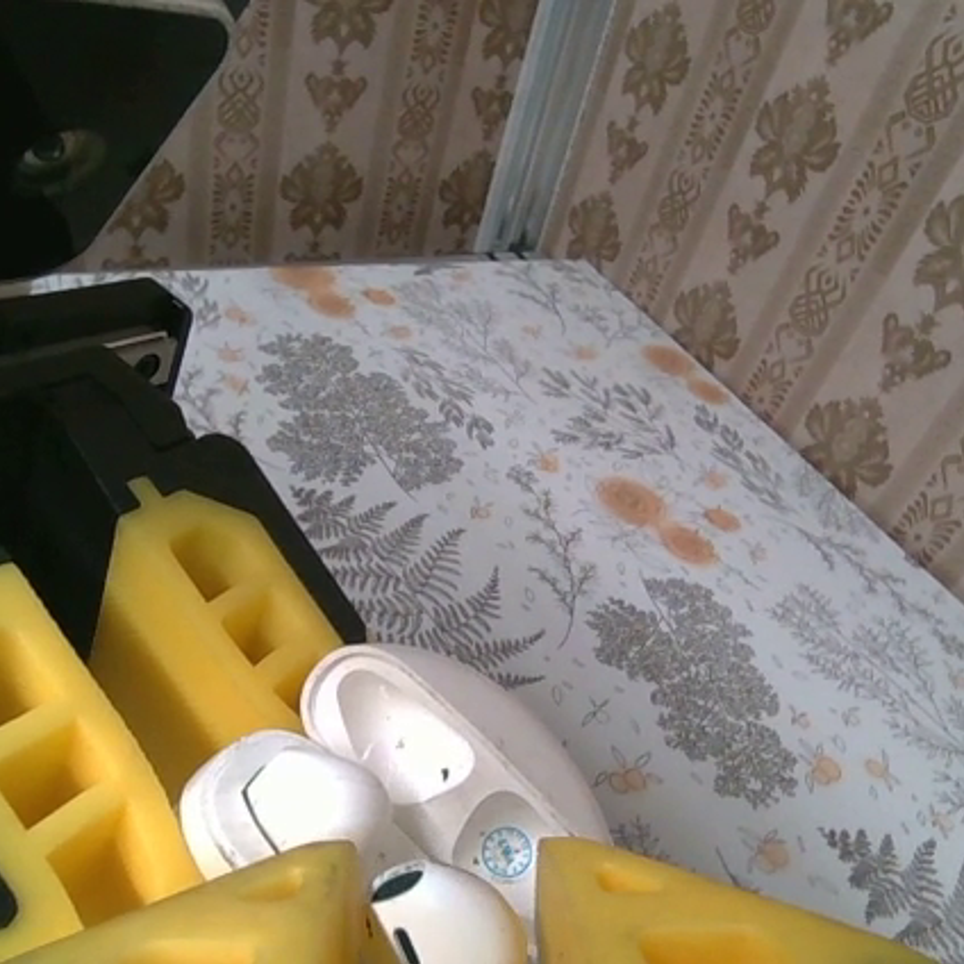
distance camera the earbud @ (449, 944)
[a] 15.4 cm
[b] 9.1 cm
[b] 9.1 cm
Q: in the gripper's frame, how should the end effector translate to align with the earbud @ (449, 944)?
0.0 cm left, 0.4 cm down.
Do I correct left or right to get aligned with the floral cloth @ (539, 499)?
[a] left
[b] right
[b] right
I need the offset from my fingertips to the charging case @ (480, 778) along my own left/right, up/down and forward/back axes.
0.4 cm right, 0.3 cm up, 1.4 cm forward.
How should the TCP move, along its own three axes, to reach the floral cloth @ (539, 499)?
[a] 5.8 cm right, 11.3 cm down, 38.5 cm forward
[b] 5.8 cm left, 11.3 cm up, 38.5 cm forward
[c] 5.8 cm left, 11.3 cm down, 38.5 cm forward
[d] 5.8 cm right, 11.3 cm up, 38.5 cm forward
[a] 5.8 cm right, 11.3 cm down, 38.5 cm forward
